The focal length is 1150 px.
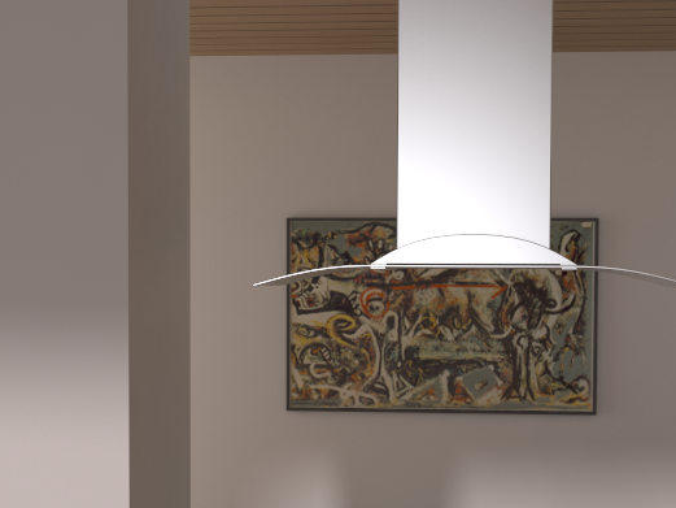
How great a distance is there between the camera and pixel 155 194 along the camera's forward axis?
2.02 meters

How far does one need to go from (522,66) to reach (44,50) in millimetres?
766

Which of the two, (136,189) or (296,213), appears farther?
(296,213)

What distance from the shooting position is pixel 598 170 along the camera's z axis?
466 cm

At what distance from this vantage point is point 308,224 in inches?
188

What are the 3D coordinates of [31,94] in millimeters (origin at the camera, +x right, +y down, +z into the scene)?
(-490, -254, 1884)

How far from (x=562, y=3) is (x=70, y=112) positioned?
7.83 ft

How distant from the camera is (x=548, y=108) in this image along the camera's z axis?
6.10 feet

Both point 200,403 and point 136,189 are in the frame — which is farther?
point 200,403

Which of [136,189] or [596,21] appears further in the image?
[596,21]

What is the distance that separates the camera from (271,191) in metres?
4.82

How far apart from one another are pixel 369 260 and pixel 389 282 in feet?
0.41

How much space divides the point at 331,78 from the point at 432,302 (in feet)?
3.31

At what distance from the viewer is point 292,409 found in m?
4.77

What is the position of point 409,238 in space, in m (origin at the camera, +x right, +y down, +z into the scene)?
(0.12, -0.03, 1.88)

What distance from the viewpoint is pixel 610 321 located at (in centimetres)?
464

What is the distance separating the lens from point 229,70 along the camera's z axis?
4851mm

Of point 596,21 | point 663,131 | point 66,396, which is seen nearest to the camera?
point 66,396

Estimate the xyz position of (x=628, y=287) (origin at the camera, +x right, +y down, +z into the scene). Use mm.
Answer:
(1181, 137, 4635)

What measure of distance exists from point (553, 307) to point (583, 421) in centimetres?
48

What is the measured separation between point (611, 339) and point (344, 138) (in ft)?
4.50

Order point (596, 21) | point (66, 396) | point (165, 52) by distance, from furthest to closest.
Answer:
point (596, 21)
point (165, 52)
point (66, 396)

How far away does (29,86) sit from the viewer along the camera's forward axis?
1.89 meters
